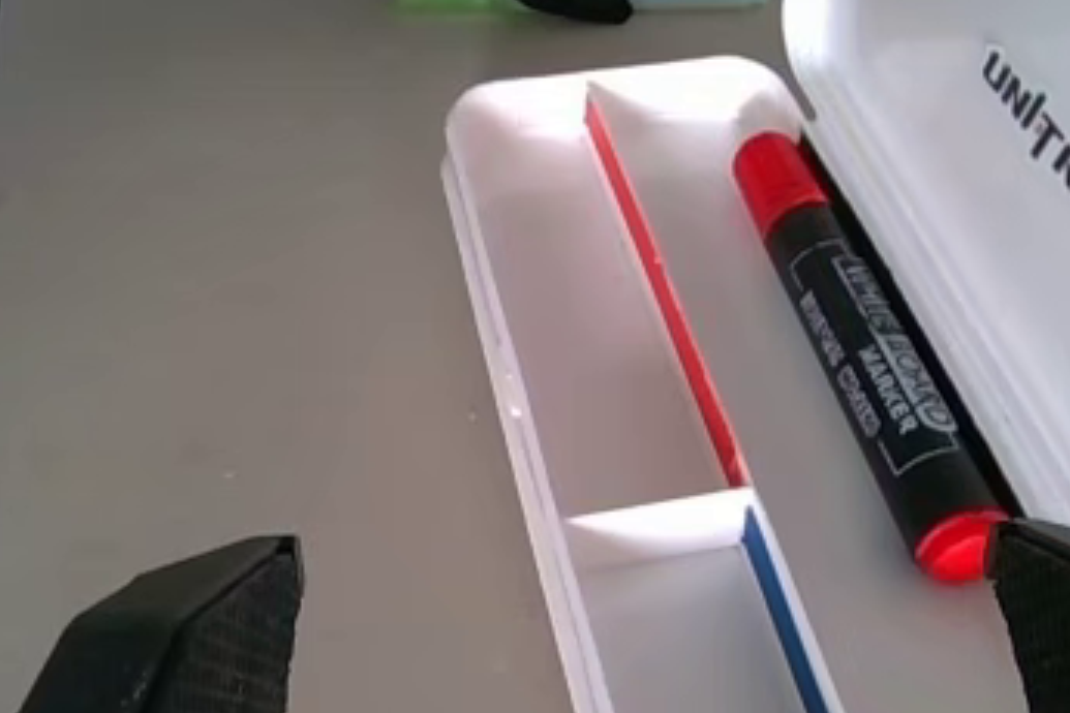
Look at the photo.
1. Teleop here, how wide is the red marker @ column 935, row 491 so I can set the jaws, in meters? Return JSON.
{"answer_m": 0.018}
